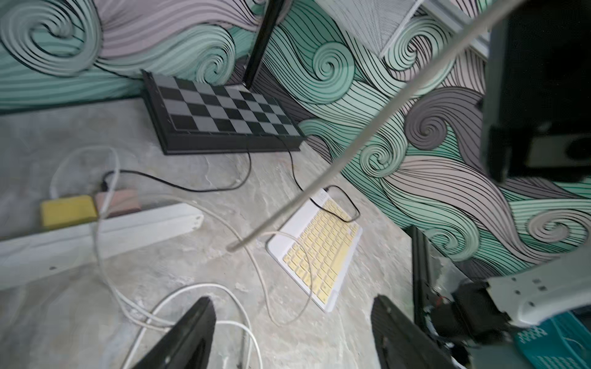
[request] Tell me if the pink adapter at (122, 199) is farther away than point (313, 164). Yes or no?
[reply] No.
[request] Say whether the white power strip at (138, 230) is located less than 6 inches from the camera that shot this. Yes or no?
[reply] No.
[request] Which object has the greater depth, the yellow adapter at (68, 211) or point (296, 135)?
[reply] Point (296, 135).
[request] For this image, is the camera closer to point (500, 288) or not, when compared with point (70, 357)? Yes or no?
[reply] No.
[request] Guess how far point (533, 325) is from the lens.
[reply] 12.4 inches.
[request] depth of point (65, 21)
[reply] 11.7 inches.
[request] i need the depth for point (245, 120)
[reply] 19.1 inches.
